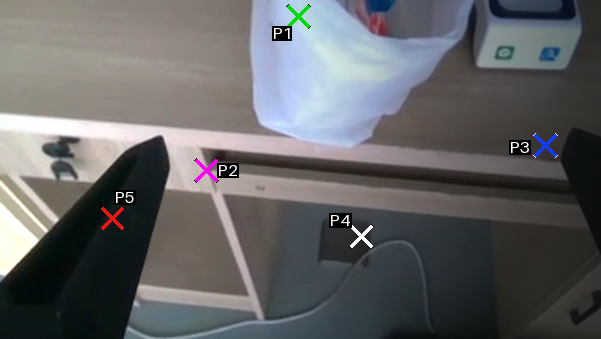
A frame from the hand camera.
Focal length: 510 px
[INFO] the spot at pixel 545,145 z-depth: 479 mm
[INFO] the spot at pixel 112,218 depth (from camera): 99 mm
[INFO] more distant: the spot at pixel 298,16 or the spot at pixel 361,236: The spot at pixel 361,236
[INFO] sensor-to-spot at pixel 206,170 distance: 587 mm
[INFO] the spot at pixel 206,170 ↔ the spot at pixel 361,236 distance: 678 mm
